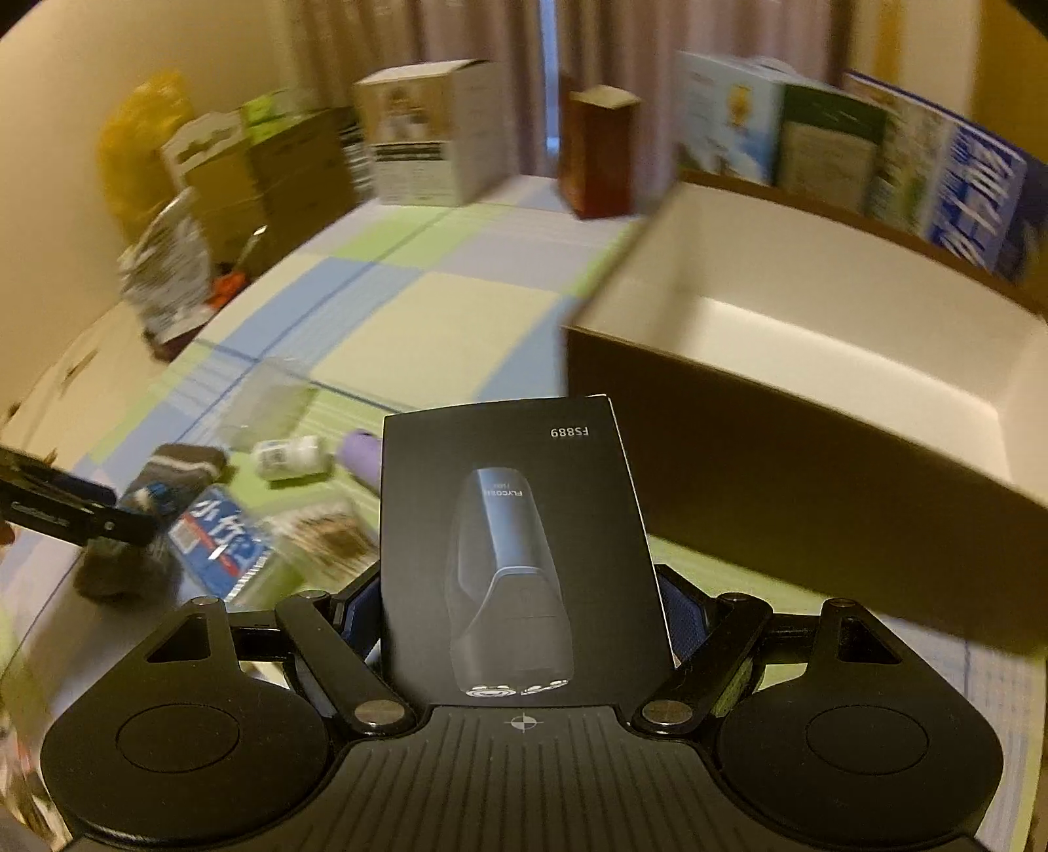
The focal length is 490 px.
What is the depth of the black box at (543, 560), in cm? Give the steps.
Physical size ~ 6.7 cm
Endpoints: (382, 568), (649, 555)
Apparent size = sqrt((649 - 382)**2 + (568 - 555)**2) = 267 px
Distance = focal length * physical size / apparent size = 490 * 6.7 / 267 = 12.3 cm
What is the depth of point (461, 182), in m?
0.54
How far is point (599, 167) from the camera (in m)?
0.46
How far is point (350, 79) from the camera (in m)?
1.34
